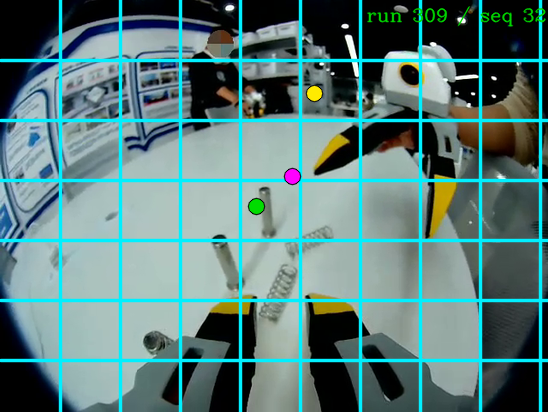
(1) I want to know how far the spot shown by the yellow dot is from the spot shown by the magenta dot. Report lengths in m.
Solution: 2.604 meters
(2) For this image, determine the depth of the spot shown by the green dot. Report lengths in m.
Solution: 0.261 meters
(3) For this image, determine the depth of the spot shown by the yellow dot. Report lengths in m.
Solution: 2.272 meters
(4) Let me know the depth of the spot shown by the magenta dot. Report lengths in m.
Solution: 0.336 meters
